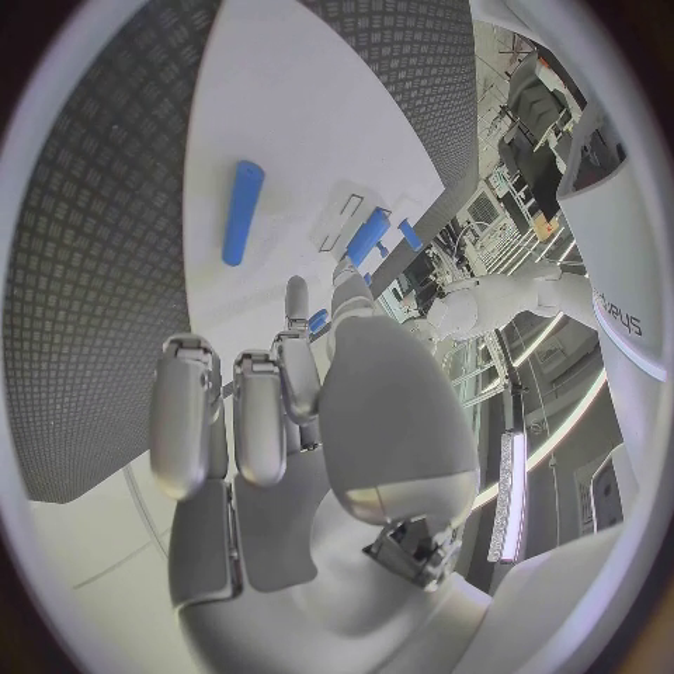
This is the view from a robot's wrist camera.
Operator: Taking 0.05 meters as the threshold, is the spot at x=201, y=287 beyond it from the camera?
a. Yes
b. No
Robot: a.
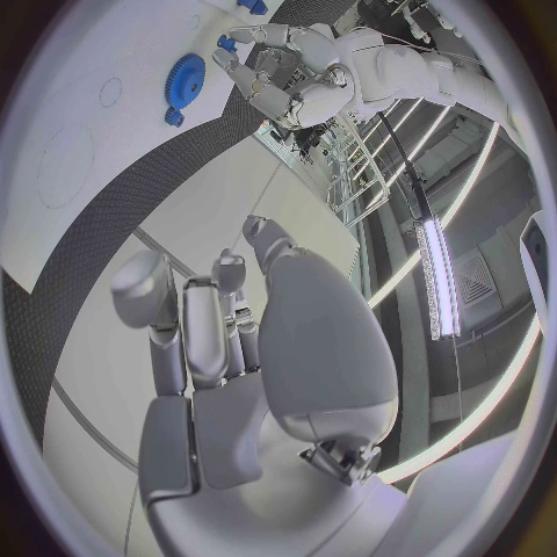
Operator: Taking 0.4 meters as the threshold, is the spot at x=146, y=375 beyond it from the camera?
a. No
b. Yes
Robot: b.
